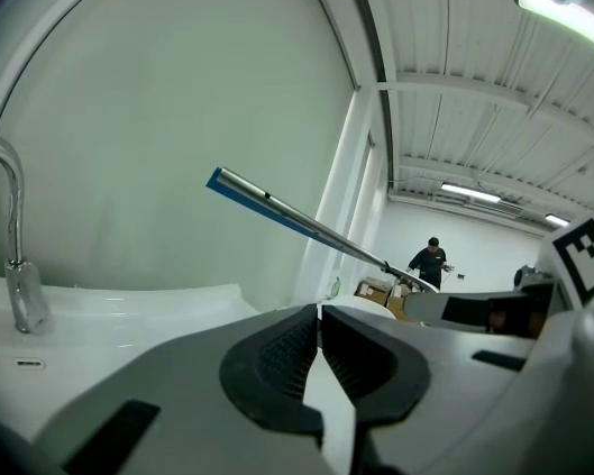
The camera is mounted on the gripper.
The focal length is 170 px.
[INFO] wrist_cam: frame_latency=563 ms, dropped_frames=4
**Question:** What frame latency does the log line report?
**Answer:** 563 ms

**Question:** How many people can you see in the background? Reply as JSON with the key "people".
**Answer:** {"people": 1}

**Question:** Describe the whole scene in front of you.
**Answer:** A white sink with a chrome faucet stands on the left in front of a large pale panel, and a long squeegee-like tool stretches across the middle. Dark gripper fingers are in the foreground. Behind them, a person in dark clothes stands near cardboard boxes in a white room with a beamed ceiling and bright lights.

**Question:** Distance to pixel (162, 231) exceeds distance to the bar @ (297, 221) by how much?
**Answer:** Approximately 38.4 cm.

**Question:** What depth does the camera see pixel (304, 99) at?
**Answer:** Its depth is about 79.7 cm.

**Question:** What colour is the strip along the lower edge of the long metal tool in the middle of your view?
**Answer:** Blue

